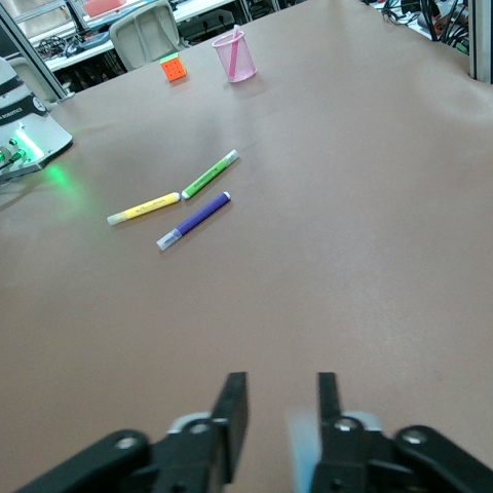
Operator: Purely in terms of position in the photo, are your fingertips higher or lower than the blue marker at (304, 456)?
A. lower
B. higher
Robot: B.
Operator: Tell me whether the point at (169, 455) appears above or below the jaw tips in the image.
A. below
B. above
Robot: A.
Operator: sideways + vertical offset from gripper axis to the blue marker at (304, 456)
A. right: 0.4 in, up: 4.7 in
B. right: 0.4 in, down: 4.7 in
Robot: B.
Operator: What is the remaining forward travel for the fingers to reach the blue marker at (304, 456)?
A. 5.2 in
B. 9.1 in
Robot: A.
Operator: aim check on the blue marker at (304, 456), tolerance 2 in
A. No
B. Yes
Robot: A.
